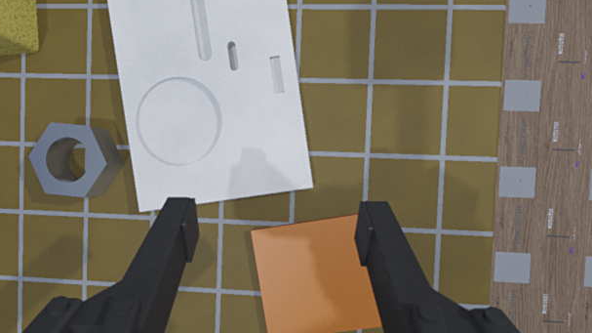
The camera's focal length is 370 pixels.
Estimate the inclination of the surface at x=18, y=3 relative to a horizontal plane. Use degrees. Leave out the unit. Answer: 90
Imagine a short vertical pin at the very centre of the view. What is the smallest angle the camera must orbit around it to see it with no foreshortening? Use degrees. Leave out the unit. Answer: 89
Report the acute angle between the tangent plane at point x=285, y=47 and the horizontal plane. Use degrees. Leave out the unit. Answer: 0
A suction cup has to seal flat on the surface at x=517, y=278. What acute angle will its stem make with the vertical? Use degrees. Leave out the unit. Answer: 0
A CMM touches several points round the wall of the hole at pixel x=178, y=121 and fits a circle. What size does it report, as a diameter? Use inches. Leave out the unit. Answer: 2
